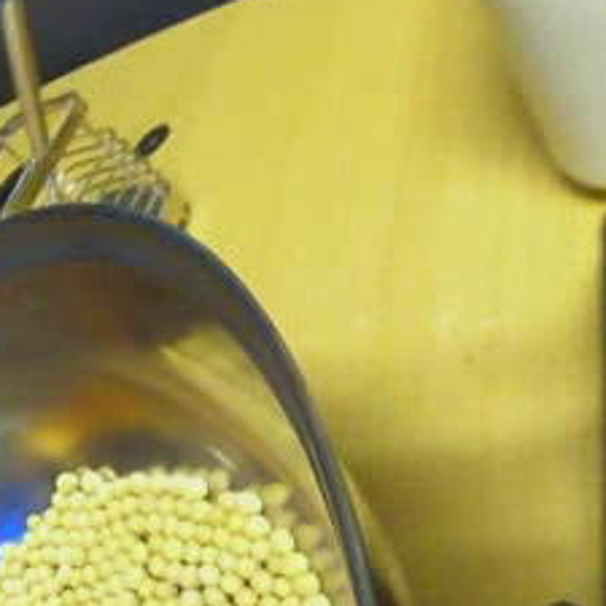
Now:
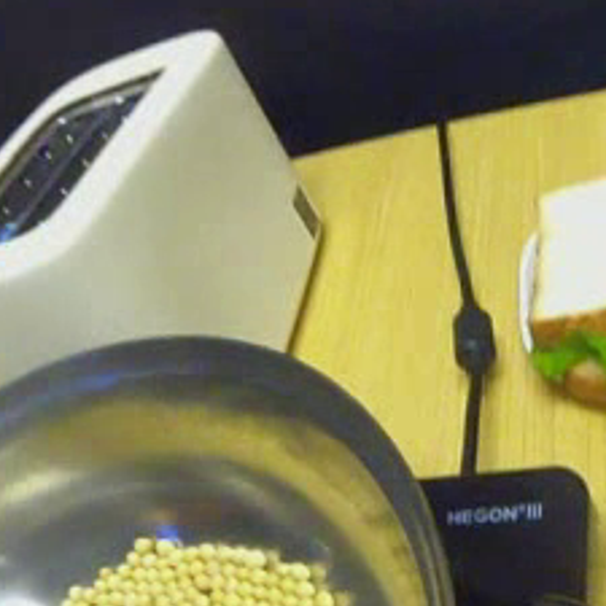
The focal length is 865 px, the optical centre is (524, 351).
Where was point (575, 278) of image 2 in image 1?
out of view
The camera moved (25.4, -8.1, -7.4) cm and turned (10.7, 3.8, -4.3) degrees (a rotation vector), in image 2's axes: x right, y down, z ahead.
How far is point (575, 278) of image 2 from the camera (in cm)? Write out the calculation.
Same point in image 1: out of view, so can't triangulate
Depth by eye ~ 36.0 cm
